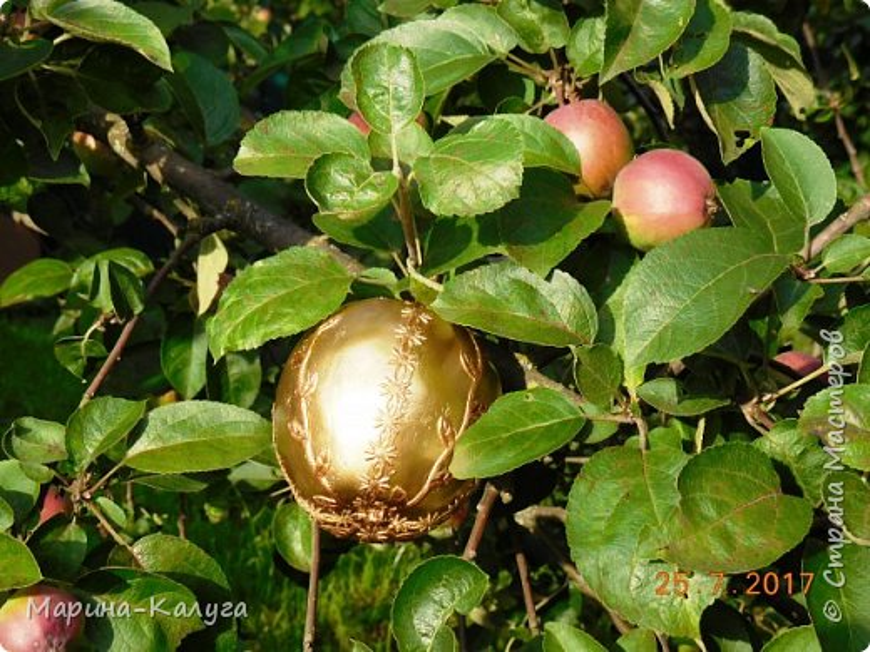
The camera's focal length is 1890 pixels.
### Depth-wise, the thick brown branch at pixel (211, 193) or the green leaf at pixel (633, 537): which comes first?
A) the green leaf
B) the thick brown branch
A) the green leaf

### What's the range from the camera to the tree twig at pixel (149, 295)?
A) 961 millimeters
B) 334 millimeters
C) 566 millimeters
A) 961 millimeters

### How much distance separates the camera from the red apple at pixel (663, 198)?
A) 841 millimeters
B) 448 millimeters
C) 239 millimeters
A) 841 millimeters

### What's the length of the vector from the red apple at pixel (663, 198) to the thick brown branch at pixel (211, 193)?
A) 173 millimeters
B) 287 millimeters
B) 287 millimeters

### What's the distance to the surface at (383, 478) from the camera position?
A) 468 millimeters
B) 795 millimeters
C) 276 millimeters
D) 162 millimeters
B) 795 millimeters

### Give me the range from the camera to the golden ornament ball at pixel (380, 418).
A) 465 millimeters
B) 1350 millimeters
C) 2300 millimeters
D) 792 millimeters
D) 792 millimeters

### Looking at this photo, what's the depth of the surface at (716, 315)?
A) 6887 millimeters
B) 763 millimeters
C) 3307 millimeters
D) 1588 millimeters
B) 763 millimeters

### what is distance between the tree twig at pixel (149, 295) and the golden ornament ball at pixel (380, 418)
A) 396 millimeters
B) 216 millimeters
B) 216 millimeters

